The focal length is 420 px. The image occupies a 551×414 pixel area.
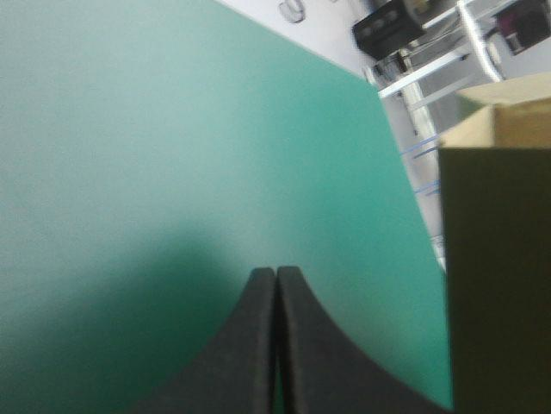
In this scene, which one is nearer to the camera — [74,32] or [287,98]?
[74,32]

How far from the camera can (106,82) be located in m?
0.337

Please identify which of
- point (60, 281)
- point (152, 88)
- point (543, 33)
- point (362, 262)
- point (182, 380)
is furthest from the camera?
point (543, 33)

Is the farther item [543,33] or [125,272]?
[543,33]

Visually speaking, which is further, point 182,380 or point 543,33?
point 543,33

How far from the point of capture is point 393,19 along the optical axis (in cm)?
312.7

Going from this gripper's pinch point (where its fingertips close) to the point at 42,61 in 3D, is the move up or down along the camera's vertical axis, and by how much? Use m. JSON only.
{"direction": "up", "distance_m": 0.119}

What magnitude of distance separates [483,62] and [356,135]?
2641 millimetres

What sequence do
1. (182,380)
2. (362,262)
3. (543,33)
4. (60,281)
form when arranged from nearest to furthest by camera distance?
(182,380) < (60,281) < (362,262) < (543,33)

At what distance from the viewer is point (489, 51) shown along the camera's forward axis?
10.746 ft

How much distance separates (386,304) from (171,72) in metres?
0.395

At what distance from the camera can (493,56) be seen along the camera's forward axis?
3347 millimetres

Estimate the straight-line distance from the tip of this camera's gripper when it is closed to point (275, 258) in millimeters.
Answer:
303

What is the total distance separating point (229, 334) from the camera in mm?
82

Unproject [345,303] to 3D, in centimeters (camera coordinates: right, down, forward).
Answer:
(8.4, 13.4, 48.9)

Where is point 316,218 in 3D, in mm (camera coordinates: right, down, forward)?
(53, 39, 506)

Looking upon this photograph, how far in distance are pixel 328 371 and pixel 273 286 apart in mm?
39

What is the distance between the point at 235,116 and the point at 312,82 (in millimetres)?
229

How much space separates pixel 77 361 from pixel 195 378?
0.219m

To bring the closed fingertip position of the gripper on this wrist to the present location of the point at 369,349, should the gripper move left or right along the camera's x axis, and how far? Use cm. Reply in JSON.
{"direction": "right", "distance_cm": 11.0}

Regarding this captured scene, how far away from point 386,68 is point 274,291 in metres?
3.765

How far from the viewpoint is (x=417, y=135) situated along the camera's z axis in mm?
3778

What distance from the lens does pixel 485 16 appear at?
126.06 inches

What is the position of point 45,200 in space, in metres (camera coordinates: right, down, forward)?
(-0.142, 0.009, 0.268)

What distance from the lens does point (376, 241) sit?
613 mm

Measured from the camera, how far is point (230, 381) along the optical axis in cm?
6.7

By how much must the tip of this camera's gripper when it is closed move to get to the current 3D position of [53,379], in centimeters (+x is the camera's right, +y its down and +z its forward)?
(-12.2, 7.5, 11.7)
